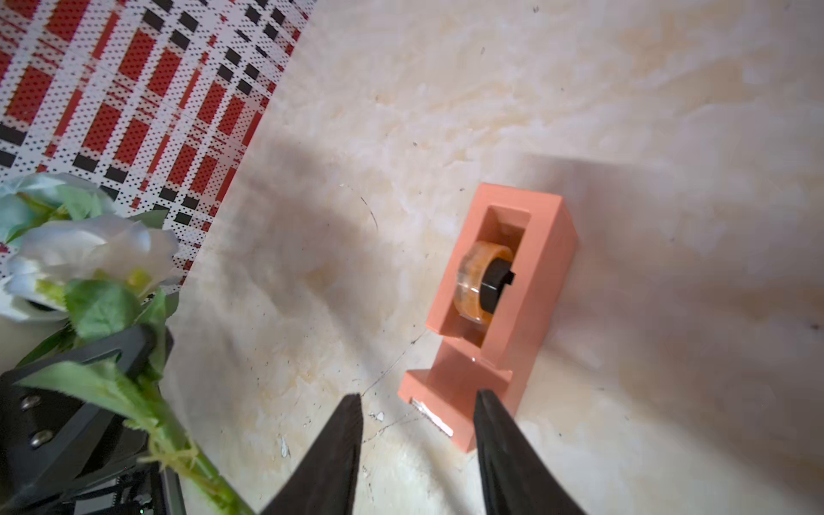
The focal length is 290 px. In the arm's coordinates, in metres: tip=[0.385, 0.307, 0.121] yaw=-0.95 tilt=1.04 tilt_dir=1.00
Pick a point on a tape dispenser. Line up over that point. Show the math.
Tape dispenser: pixel (504, 285)
Spot straight below the gripper: (468, 416)
Error right in the image ≈ 0.024 m
Error up in the image ≈ 0.052 m
Image right, in the arm's axes = (cos(yaw), sin(yaw)) = (cos(-0.95), sin(-0.95)) = (0.582, -0.813)
Image up, in the arm's axes = (-sin(yaw), cos(yaw)) = (0.813, 0.582)
Move = error right * image right + error up * image up = 0.024 * (0.582, -0.813) + 0.052 * (0.813, 0.582) = (0.056, 0.011) m
Goal = tip + move = (0.385, 0.307) + (0.056, 0.011) = (0.441, 0.318) m
Length of the move = sqrt(0.056^2 + 0.011^2) = 0.057 m
Lined up before moving (within 0.02 m)? 0.057 >= 0.02, so no
